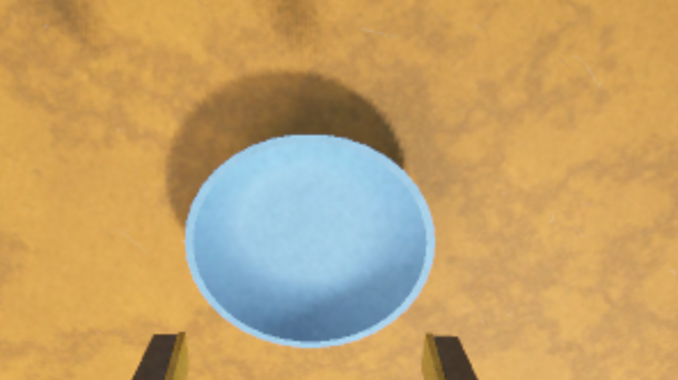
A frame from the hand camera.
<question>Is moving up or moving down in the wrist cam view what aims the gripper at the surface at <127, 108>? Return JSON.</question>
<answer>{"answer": "up"}</answer>
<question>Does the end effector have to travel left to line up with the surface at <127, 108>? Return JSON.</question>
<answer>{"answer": true}</answer>
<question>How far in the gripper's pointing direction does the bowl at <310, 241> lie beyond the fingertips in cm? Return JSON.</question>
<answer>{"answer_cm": 8.0}</answer>
